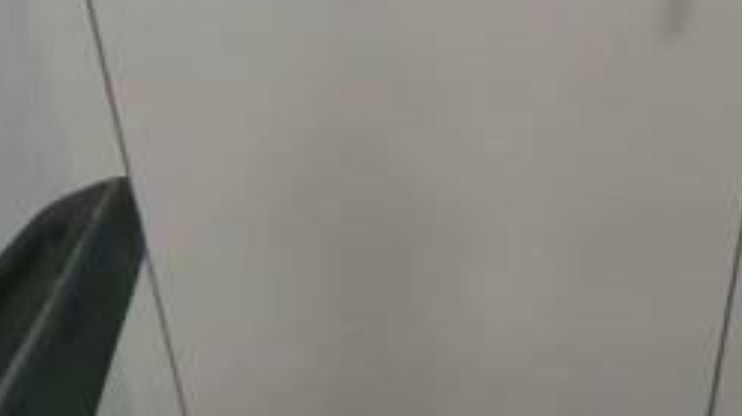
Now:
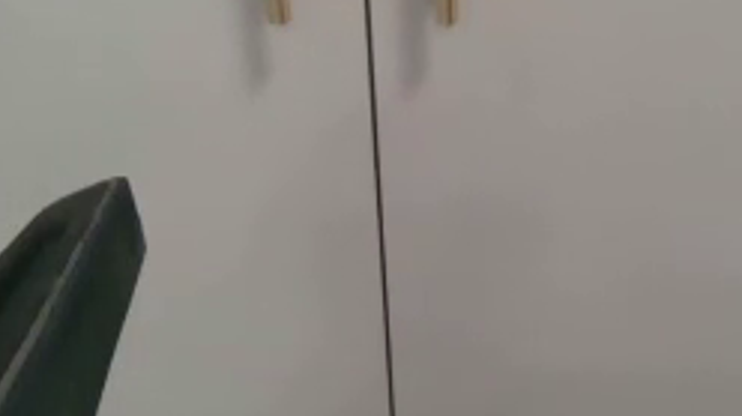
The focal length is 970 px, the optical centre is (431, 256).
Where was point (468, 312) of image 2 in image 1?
out of view
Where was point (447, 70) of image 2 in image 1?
out of view
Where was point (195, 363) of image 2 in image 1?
[548, 296]
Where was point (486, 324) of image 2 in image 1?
out of view
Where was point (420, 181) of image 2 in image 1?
out of view
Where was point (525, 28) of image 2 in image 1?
out of view
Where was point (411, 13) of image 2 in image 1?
out of view
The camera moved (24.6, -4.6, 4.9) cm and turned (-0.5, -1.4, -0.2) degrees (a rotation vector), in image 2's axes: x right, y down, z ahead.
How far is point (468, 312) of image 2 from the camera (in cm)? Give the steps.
In image 1: out of view, so can't triangulate
Depth ≈ 59.1 cm
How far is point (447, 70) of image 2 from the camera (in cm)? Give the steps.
In image 1: out of view, so can't triangulate
Depth ≈ 50.2 cm
